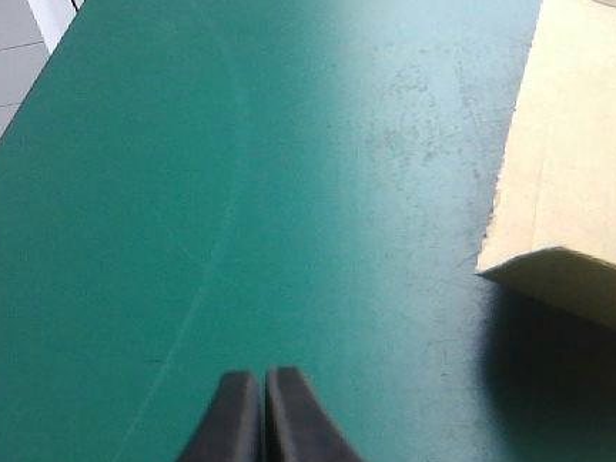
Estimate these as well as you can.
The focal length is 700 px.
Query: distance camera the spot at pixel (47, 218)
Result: 45cm.
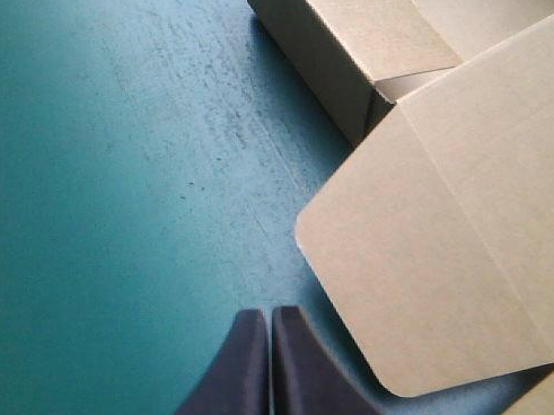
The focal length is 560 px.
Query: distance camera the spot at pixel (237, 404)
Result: 8cm.
